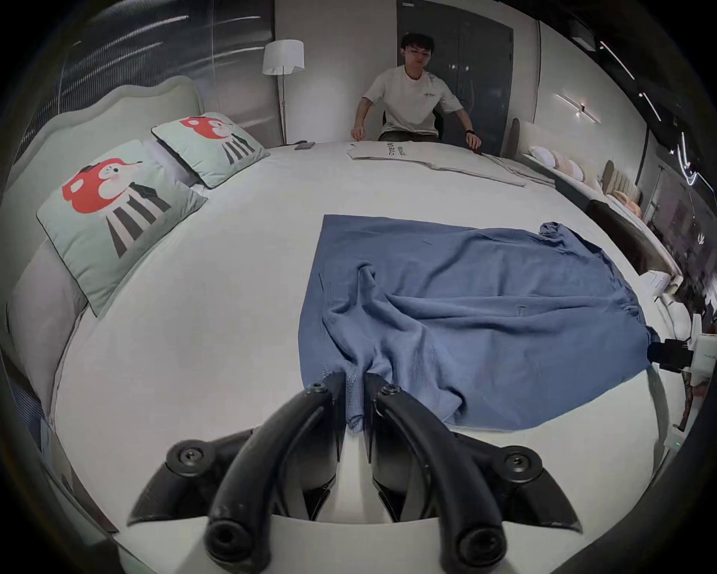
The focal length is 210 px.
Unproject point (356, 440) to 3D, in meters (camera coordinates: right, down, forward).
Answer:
(-0.002, 0.114, 0.131)

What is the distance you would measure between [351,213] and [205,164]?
2.014 feet

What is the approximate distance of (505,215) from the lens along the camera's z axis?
1.249ft

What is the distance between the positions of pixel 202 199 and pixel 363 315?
0.566 metres

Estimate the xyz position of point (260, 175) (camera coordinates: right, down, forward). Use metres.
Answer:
(-0.320, -0.360, 0.581)

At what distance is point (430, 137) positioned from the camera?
3.671 feet

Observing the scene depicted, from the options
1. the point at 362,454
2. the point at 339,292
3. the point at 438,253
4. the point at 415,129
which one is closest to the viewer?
the point at 362,454

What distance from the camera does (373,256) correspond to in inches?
10.67

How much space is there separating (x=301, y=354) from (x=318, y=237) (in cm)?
18.8

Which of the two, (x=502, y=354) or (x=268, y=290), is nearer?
(x=502, y=354)

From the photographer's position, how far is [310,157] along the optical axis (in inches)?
27.57

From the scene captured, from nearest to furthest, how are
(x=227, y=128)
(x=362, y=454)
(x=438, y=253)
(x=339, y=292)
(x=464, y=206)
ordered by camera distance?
1. (x=362, y=454)
2. (x=339, y=292)
3. (x=438, y=253)
4. (x=464, y=206)
5. (x=227, y=128)

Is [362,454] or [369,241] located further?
[369,241]

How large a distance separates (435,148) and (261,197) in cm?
86.1

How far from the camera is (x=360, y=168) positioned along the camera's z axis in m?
0.564

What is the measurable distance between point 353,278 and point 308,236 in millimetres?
121

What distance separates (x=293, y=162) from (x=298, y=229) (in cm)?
50.9

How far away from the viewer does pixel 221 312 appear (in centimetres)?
21.9

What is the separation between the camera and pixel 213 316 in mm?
214

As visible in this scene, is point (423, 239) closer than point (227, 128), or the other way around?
point (423, 239)

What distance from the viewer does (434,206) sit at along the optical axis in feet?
1.265

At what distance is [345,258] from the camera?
269 millimetres

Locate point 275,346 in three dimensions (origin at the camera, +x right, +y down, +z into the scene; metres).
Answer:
(-0.081, 0.058, 0.191)
